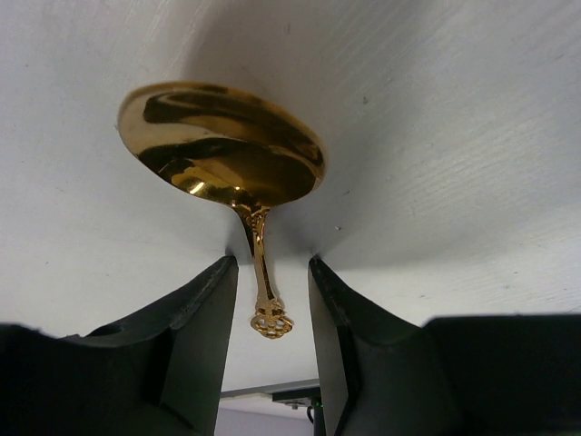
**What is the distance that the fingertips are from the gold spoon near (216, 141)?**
7.7 cm.

